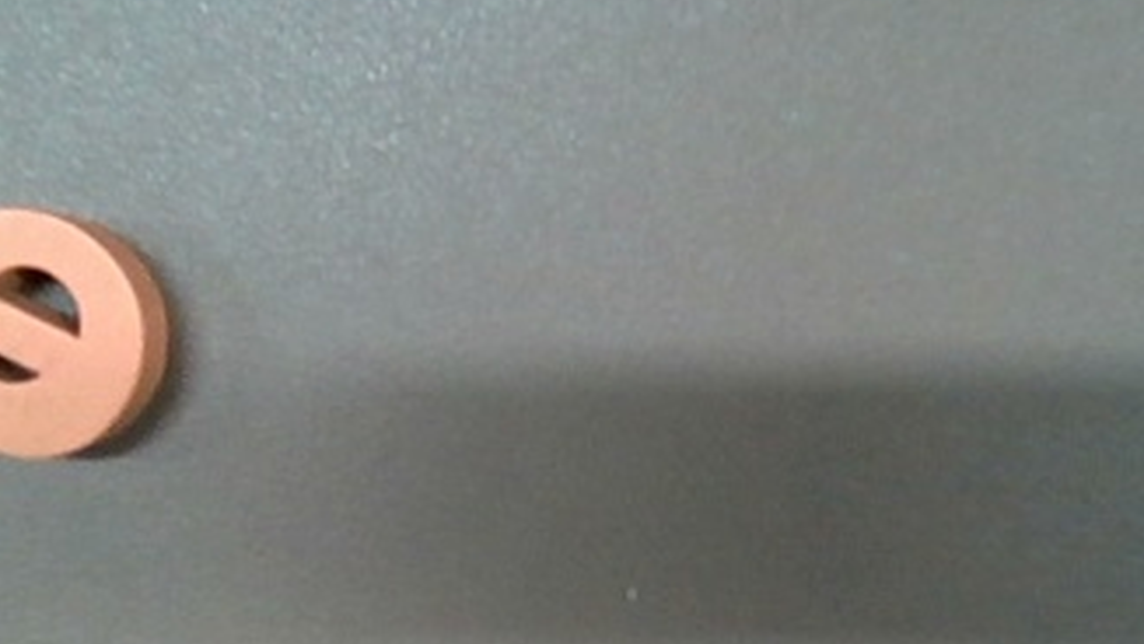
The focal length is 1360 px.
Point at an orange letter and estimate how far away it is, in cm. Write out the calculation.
Position in the image: (61, 390)
Endpoints: (5, 451), (66, 221)
Size in the image = √((66 − 5)² + (451 − 221)²) = 238 px
Real size ≈ 2.5 cm
Depth = focal length × real size / size in the image = 1360 × 2.5 / 238 = 14.3 cm
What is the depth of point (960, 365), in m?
0.14
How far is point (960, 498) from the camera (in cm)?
14.6
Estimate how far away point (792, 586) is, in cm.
14.9
